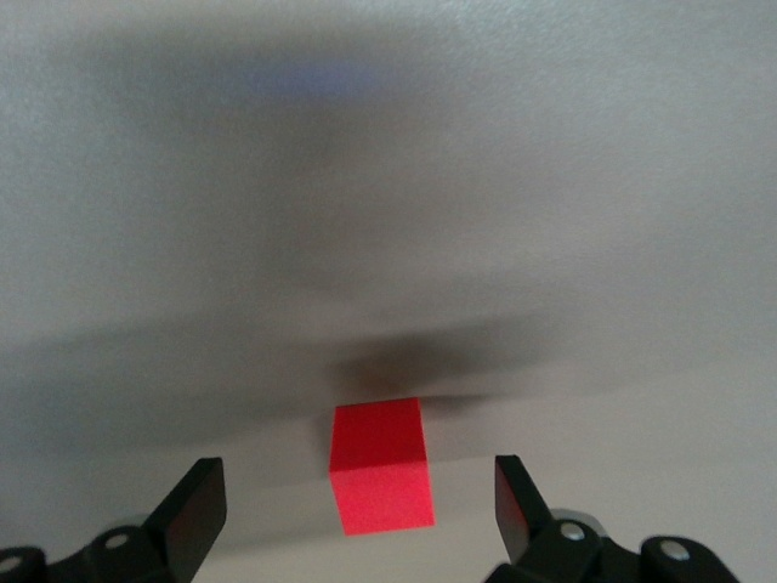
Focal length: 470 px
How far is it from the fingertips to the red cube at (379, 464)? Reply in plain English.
The gap from the gripper tips to the red cube at (379, 464) is around 0.8 cm.

